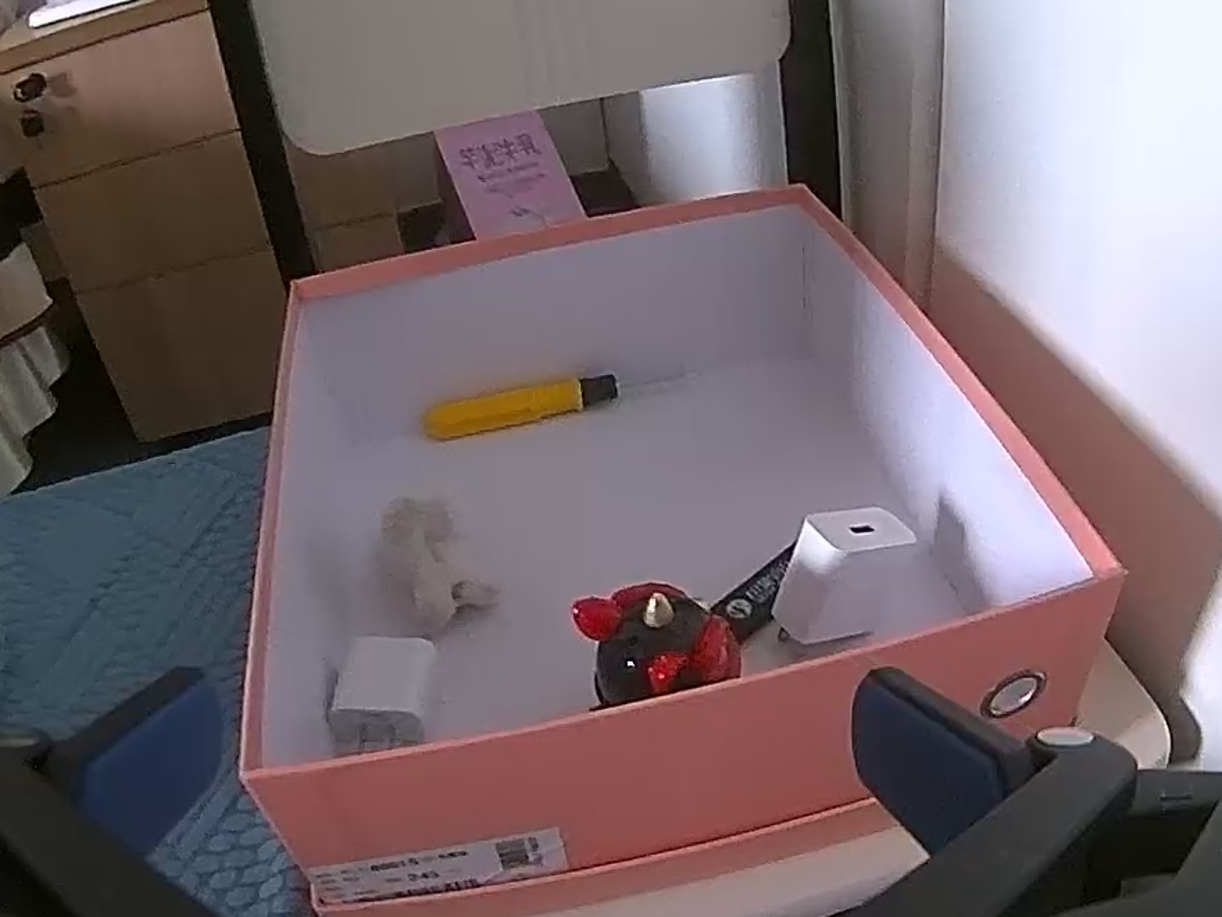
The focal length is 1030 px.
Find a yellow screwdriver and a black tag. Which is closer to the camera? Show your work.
Yellow screwdriver: pixel (514, 407), depth ≈ 62.2 cm
Black tag: pixel (753, 595), depth ≈ 48.3 cm
Compare the depths: 48.3 < 62.2
Answer: black tag
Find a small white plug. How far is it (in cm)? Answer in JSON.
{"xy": [383, 687], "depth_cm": 44.4}
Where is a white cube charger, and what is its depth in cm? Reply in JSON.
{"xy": [849, 577], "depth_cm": 42.9}
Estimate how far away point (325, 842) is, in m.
0.33
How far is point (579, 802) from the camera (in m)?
0.33
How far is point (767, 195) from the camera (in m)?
0.59
